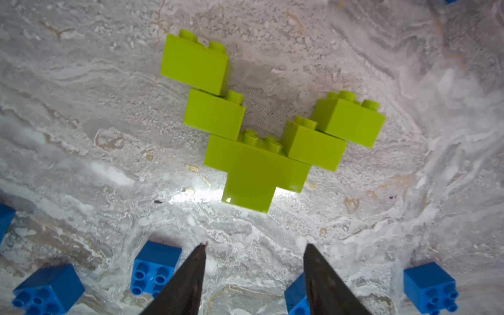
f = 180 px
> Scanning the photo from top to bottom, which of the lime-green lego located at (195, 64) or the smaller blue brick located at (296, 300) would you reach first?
the lime-green lego
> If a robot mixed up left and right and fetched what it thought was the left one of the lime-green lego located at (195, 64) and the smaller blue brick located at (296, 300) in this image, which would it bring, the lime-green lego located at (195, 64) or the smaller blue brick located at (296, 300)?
the smaller blue brick
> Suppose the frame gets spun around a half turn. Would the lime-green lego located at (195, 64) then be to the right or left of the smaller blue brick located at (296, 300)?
right
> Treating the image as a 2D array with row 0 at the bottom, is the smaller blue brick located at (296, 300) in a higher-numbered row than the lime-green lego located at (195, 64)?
no
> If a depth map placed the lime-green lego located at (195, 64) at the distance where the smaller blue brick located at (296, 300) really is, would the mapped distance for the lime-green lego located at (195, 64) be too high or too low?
too high
